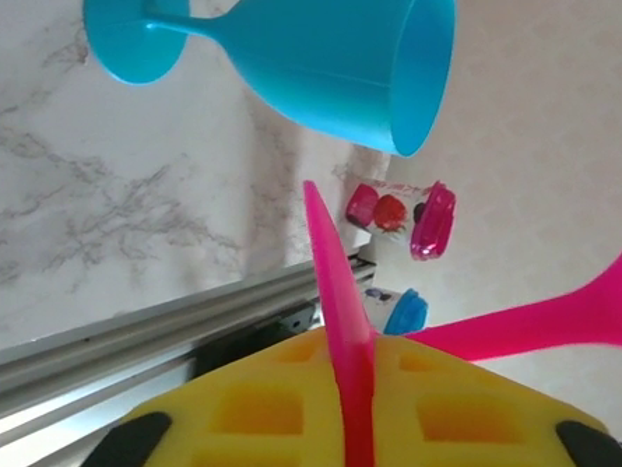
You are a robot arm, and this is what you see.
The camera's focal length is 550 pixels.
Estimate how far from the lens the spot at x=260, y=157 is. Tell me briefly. The spot at x=260, y=157 sits about 45.3 cm away.
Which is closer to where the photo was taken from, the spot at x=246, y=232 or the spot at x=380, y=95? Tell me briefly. That's the spot at x=380, y=95.
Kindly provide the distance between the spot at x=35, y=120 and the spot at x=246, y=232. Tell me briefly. It's about 22.3 cm.
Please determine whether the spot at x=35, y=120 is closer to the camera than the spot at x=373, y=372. no
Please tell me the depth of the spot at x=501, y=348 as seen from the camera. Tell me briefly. Its depth is about 11.2 cm.
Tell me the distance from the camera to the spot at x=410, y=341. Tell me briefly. Roughly 8.5 cm.
